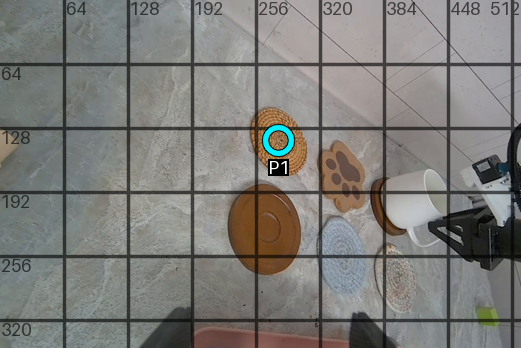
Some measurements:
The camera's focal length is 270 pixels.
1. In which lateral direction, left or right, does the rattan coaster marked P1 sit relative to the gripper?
Right
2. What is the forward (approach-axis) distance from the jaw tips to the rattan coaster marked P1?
332 mm
